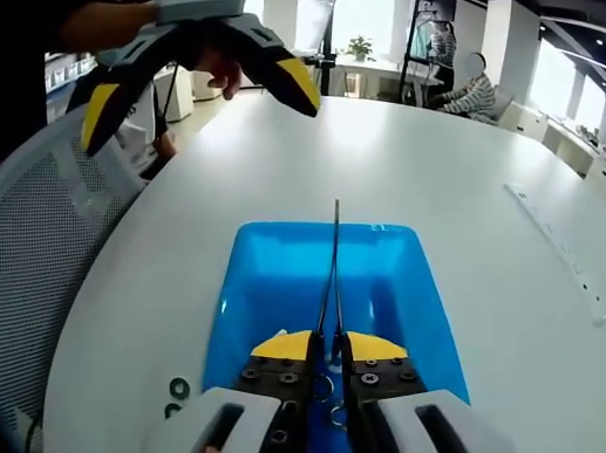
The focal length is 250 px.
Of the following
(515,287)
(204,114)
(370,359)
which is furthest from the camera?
(204,114)

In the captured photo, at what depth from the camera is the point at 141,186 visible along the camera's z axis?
0.299 metres

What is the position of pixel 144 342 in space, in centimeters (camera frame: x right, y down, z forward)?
(-12.4, 8.7, 14.6)

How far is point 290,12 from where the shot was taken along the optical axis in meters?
2.712

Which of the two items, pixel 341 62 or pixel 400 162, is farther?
pixel 341 62

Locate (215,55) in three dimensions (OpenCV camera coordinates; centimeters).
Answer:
(-8.8, -15.9, 18.3)

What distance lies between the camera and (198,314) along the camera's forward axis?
17.0cm

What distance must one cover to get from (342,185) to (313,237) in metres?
0.149

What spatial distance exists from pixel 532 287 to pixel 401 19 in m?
4.139

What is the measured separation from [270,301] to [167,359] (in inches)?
3.65

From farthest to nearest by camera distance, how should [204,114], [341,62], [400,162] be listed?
[204,114], [341,62], [400,162]

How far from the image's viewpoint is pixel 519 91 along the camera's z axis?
2401 millimetres

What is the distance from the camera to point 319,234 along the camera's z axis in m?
0.167

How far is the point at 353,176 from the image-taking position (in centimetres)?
31.6

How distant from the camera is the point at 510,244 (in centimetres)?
21.8

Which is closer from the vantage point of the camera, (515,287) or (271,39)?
(271,39)

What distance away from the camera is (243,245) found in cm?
15.5

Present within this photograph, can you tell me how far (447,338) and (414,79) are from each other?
224.0 cm

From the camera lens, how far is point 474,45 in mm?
2512

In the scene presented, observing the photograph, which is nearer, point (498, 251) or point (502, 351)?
point (502, 351)

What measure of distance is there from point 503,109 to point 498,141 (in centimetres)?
172.2

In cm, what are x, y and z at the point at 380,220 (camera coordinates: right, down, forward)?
(8.1, -0.6, 25.1)

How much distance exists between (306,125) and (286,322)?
0.398 m
